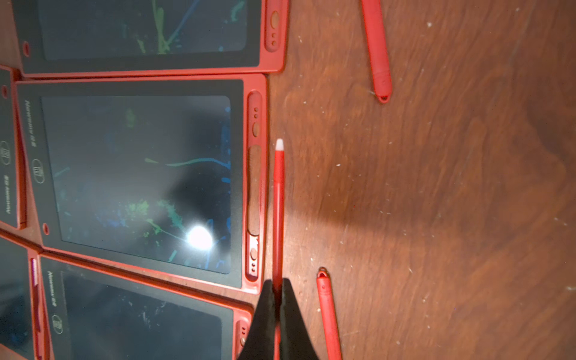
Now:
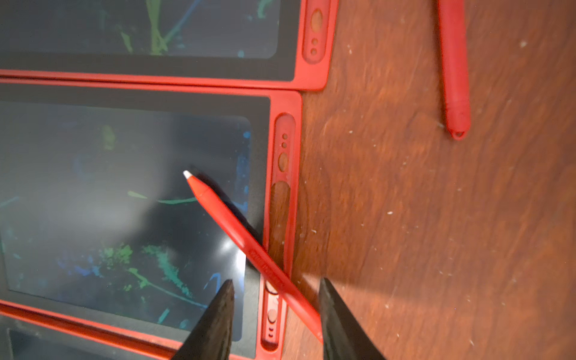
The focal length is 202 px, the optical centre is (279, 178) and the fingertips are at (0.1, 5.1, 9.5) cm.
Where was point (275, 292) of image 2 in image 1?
[255, 234]
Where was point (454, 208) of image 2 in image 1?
[387, 158]
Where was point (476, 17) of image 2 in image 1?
[391, 7]
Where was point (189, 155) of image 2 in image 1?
[188, 128]
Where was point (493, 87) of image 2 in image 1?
[409, 60]
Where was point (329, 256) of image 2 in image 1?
[294, 203]
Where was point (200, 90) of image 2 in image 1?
[193, 78]
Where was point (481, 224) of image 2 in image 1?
[410, 170]
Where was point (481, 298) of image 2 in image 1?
[414, 232]
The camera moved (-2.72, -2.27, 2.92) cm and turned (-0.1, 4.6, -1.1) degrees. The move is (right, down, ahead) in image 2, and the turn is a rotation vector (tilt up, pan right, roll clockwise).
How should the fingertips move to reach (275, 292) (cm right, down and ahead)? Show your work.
In image 1: (255, 234)
Lens distortion: small
Corrected for the turn = (255, 234) rotated by (0.1, -4.6, 1.1) degrees = (237, 234)
Parallax in y = 234 − 292 = -58 px
Pixels from centre = 234 − 178 = 56 px
Depth = (focal length × move down − pixels from centre × move ahead) ÷ parallax = (202 × (-2.27) − 56 × 2.92) ÷ (-58) = (-458.54 − 163.52) ÷ (-58) = -622.06 ÷ (-58) = 10.7 cm
Right of the camera ≈ -0.2 cm
Down from the camera ≈ 5.7 cm
From the fingertips = (right, down, depth) − fingertips = (-0.2, 5.7, 10.7) − (0.1, 5.1, 9.5) = (-0.3, 0.6, 1.2) cm
Between the fingers? maybe
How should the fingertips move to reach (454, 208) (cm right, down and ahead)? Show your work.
In image 1: (387, 158)
Lens distortion: small
Corrected for the turn = (387, 158) rotated by (0.1, -4.6, 1.1) degrees = (367, 160)
Parallax in x = 367 − 454 = -87 px
Pixels from centre = 367 − 279 = 88 px
Depth = (focal length × move right − pixels from centre × move ahead) ÷ parallax = (202 × (-2.72) − 88 × 2.92) ÷ (-87) = (-549.44 − 256.96) ÷ (-87) = -806.4 ÷ (-87) = 9.3 cm
Right of the camera = (x − centre x) × depth ÷ focal length = (454 − 279) × 9.3 ÷ 202 = 8.1 cm
Down from the camera = (y − centre y) × depth ÷ focal length = (208 − 178) × 9.3 ÷ 202 = 1.4 cm
From the fingertips = (right, down, depth) − fingertips = (8.1, 1.4, 9.3) − (0.1, 5.1, 9.5) = (8.0, -3.7, -0.2) cm
Between the fingers? no
